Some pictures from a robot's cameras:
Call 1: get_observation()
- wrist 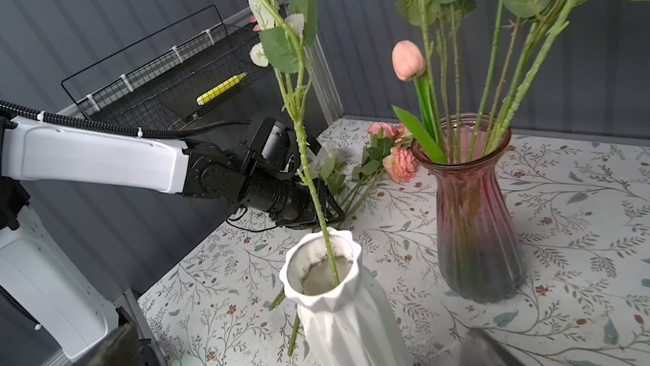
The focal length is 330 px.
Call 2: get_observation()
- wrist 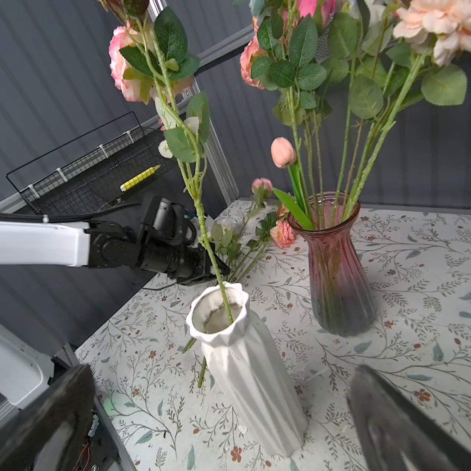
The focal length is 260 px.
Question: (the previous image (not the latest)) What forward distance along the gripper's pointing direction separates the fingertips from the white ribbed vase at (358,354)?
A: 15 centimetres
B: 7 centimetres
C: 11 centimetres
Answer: C: 11 centimetres

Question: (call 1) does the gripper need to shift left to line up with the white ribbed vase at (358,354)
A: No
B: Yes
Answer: A: No

